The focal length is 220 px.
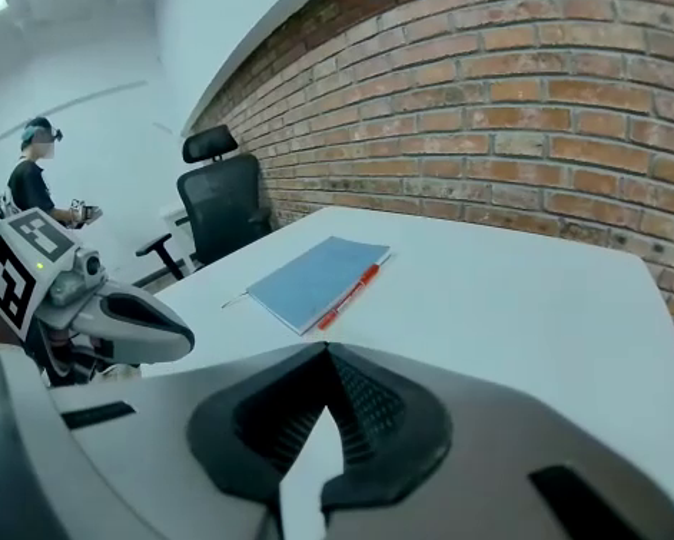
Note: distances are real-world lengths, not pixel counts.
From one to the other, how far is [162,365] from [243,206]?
3.412 feet

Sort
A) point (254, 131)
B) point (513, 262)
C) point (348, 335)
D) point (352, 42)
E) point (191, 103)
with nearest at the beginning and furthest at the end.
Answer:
point (348, 335) < point (513, 262) < point (352, 42) < point (254, 131) < point (191, 103)

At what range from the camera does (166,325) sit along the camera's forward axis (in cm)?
17.0

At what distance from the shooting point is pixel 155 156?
1.66 m

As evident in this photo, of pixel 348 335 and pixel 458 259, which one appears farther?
pixel 458 259

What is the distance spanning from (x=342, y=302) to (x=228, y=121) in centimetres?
150.4

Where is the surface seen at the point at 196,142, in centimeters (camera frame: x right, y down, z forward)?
(-82.5, -72.2, 98.4)

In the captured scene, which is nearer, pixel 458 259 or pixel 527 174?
pixel 458 259

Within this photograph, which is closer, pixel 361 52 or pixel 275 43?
pixel 361 52

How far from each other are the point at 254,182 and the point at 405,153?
2.901 ft

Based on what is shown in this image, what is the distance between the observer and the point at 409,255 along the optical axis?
366 millimetres

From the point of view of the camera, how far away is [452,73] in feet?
1.11

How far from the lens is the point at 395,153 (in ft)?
1.83

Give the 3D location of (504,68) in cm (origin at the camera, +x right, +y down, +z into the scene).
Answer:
(35.8, -40.2, 26.5)

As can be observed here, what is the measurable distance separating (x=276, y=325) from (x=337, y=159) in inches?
25.41

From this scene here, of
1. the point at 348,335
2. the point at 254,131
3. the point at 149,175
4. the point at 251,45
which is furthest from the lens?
the point at 149,175

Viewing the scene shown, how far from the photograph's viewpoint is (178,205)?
1521mm

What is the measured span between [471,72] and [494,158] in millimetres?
204

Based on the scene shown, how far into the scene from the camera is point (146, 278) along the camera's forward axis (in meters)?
1.97

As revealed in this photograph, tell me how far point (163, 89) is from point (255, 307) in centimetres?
283.8

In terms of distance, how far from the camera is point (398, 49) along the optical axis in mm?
373

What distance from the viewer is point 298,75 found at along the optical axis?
2.003 feet

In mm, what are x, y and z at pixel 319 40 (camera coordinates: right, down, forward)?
(-52, -746, 476)
